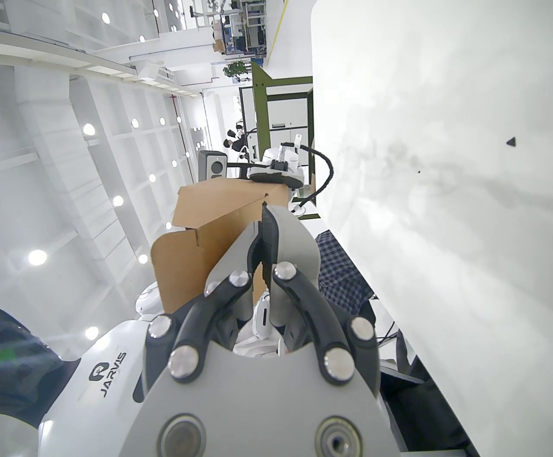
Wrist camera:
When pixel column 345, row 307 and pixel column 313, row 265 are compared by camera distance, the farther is pixel column 345, row 307.
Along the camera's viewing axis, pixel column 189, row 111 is 250.0in out.
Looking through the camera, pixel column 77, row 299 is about 134.1in away.
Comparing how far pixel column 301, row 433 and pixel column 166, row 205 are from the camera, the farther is pixel column 166, row 205.
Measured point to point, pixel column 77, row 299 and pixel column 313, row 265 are 198.0in apart.
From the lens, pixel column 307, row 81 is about 33.2in away.
